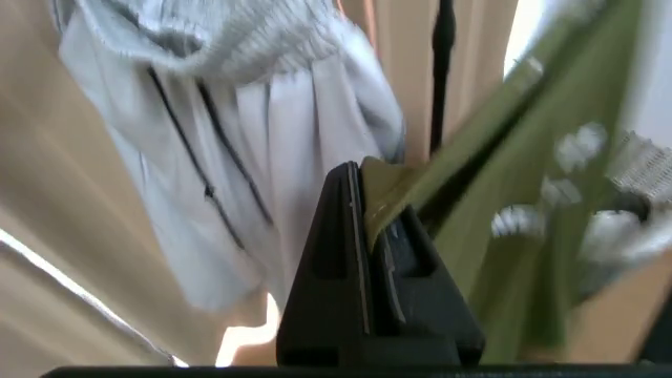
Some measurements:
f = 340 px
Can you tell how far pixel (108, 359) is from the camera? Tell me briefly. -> Pixel (108, 359) appears at a camera distance of 63.0 cm.
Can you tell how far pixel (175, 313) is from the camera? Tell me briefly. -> Pixel (175, 313) appears at a camera distance of 72.0 cm.
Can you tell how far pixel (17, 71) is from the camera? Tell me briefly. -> Pixel (17, 71) appears at a camera distance of 38.1 cm.
